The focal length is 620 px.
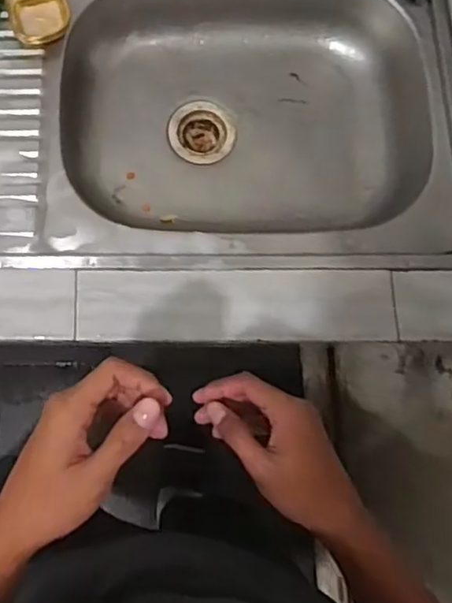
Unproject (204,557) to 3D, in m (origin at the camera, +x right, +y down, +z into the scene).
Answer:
(-0.024, 0.214, 0.579)

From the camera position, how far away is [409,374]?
112.1cm

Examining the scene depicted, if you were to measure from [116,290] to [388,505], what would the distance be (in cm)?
67.5

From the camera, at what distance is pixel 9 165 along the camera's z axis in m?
0.786

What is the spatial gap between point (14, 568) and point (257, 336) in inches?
16.29

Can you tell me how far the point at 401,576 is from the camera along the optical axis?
527 mm

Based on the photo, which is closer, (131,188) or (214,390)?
(214,390)

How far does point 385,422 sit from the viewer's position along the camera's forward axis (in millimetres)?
1207

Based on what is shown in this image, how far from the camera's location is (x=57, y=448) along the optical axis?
43.4 centimetres

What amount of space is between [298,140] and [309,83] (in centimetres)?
10.1

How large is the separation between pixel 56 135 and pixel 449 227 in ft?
1.730

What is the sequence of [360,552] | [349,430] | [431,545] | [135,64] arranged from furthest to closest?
[349,430], [431,545], [135,64], [360,552]

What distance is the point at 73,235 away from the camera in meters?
0.796

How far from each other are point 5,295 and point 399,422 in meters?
0.712

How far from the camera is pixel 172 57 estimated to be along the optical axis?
947 millimetres

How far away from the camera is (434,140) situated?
2.837 feet

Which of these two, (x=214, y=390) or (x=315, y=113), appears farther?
(x=315, y=113)

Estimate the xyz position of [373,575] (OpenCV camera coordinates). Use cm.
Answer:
(10.3, 19.6, 52.6)

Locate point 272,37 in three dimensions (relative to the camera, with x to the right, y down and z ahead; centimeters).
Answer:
(7.3, -42.2, 95.9)

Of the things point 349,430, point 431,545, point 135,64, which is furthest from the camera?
point 349,430

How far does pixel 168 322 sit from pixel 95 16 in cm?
48.3

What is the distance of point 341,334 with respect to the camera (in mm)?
807
